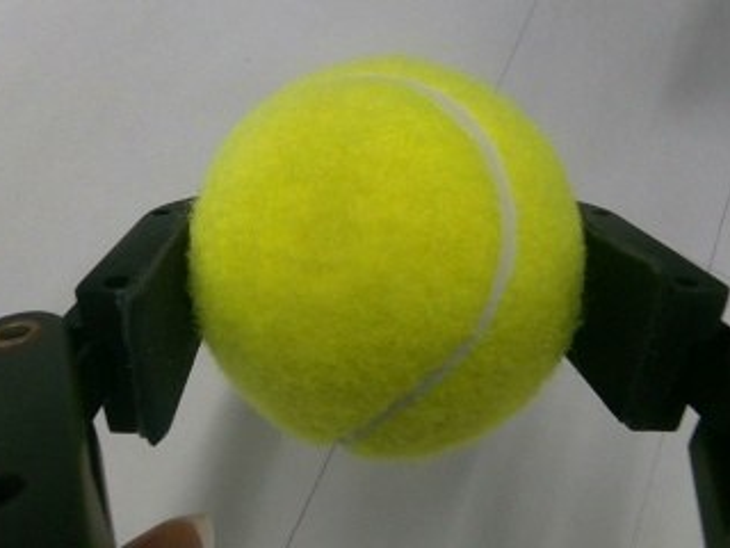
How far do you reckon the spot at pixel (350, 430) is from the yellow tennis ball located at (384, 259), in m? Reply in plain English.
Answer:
Taking depth into account, the spot at pixel (350, 430) and the yellow tennis ball located at (384, 259) are 0.024 meters apart.
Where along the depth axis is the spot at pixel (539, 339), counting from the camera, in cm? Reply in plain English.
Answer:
Along the camera's viewing axis, the spot at pixel (539, 339) is 6.3 centimeters out.
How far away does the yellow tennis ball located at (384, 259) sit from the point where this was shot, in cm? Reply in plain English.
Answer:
Measured from the camera, the yellow tennis ball located at (384, 259) is 5.9 centimeters away.
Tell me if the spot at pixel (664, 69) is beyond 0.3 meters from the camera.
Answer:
Nope
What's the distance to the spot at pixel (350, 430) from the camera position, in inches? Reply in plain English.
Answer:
The z-distance from the camera to the spot at pixel (350, 430) is 2.6 inches.
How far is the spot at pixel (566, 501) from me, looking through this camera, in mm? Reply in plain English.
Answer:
Looking through the camera, the spot at pixel (566, 501) is about 150 millimeters away.
